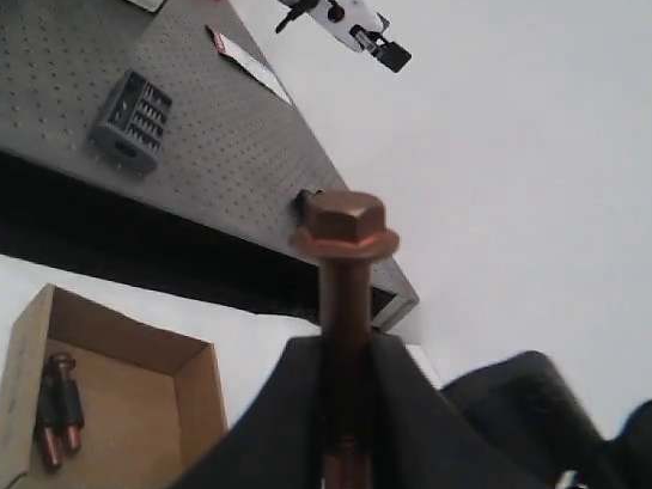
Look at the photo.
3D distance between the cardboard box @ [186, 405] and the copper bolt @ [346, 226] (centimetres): 43.9
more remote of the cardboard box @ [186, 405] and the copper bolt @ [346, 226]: cardboard box
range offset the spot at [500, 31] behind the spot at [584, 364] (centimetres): 19.7
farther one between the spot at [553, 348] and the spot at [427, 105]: spot at [427, 105]
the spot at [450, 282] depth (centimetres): 95.8
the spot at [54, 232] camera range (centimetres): 56.5
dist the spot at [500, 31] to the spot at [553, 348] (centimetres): 53.2
